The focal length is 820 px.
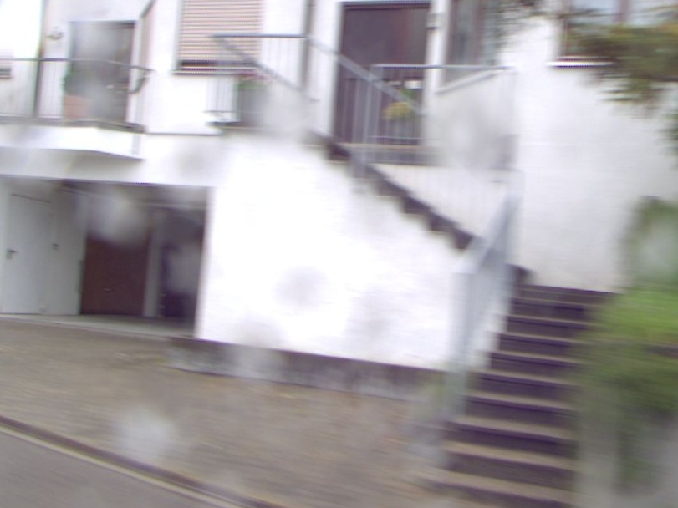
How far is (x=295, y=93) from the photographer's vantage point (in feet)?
39.3

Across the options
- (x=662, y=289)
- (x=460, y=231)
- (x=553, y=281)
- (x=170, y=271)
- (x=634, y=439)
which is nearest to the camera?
(x=634, y=439)

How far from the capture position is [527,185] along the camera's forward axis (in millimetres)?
9391

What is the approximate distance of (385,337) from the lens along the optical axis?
876 cm

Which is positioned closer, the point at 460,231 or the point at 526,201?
the point at 460,231

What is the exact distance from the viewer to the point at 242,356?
8767mm

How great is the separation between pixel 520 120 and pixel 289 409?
14.0 ft

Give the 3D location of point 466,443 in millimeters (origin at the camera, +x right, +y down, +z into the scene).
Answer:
(962, 1361, 6047)

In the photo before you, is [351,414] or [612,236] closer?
[351,414]

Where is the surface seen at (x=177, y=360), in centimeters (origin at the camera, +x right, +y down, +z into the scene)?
(-174, 112, 905)

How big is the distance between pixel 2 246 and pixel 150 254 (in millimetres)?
4634

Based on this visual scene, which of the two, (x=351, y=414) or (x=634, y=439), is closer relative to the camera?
(x=634, y=439)

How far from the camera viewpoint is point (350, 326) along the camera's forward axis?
891 centimetres

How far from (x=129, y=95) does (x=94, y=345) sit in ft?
18.0

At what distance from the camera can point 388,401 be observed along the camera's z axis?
8090 millimetres

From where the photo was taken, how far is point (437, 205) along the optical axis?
383 inches

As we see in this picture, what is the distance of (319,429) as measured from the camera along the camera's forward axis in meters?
6.78

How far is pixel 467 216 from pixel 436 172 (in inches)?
24.8

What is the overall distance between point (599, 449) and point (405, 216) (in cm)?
484

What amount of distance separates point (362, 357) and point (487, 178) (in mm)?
2511

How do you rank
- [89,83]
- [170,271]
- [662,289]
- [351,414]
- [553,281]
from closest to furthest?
1. [662,289]
2. [351,414]
3. [553,281]
4. [89,83]
5. [170,271]

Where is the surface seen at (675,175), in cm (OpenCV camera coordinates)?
(366, -83, 877)

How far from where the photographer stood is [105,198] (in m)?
16.9
